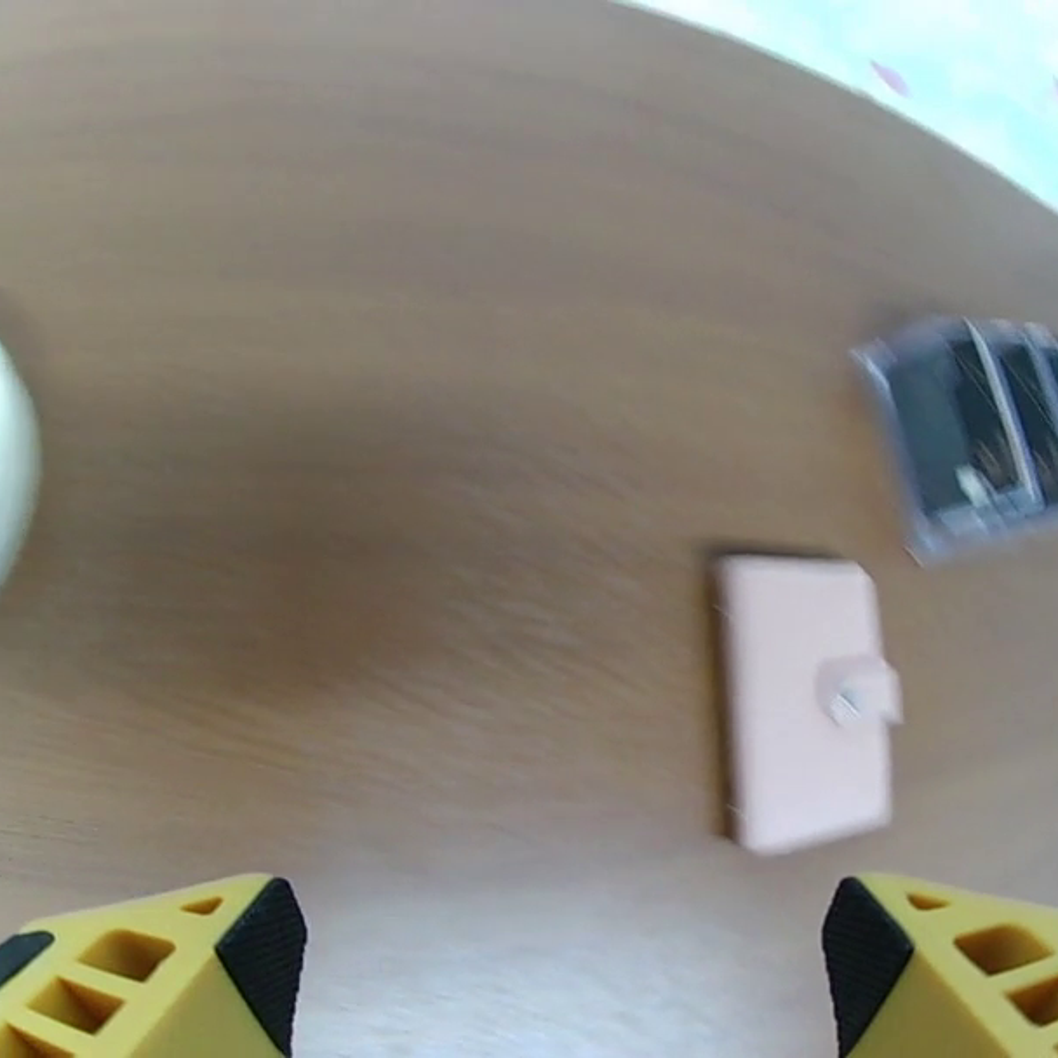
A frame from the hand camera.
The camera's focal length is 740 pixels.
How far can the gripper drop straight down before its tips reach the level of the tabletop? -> around 14 cm
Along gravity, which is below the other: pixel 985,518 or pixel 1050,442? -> pixel 985,518
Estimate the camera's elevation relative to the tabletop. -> around 23 cm
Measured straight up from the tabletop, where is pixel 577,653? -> around 0 cm
